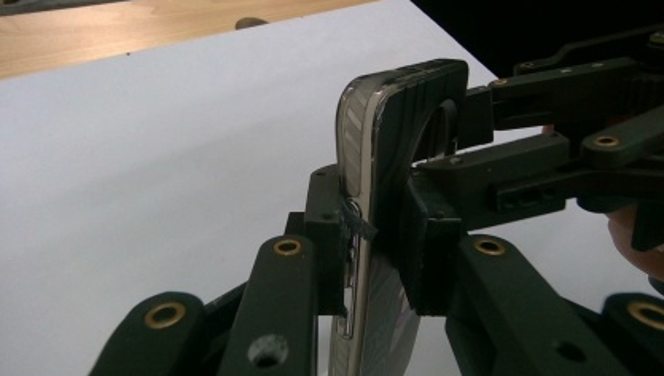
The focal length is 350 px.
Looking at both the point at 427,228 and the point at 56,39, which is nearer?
the point at 427,228

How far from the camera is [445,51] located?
0.465 meters

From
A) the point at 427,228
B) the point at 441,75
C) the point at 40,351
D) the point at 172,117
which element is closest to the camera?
the point at 427,228

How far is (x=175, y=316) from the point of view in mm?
59

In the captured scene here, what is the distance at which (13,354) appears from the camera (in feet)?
0.589

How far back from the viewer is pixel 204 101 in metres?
0.305

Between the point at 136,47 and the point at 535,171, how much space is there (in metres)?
0.385

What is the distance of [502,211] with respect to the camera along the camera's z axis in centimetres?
8.8

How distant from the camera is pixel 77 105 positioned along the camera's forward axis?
26.7 cm

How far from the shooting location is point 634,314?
0.060 m

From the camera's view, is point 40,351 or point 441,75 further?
point 40,351

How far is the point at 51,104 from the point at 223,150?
13.1 centimetres

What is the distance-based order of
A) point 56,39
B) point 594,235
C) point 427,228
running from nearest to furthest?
point 427,228
point 56,39
point 594,235

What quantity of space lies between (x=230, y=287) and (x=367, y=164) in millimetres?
179

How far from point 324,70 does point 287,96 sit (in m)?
0.063

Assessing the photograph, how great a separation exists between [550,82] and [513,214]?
7.5 cm

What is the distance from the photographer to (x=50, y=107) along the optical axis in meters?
0.260

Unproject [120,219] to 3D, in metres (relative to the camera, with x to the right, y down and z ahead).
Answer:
(-0.143, 0.021, 0.231)

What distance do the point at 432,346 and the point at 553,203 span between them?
0.191 m

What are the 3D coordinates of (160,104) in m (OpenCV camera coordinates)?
(-0.144, -0.070, 0.289)

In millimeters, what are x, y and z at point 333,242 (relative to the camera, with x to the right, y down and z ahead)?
(0, 12, 79)

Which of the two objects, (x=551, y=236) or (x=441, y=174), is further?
(x=551, y=236)

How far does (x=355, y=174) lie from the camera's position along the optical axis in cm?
8.6
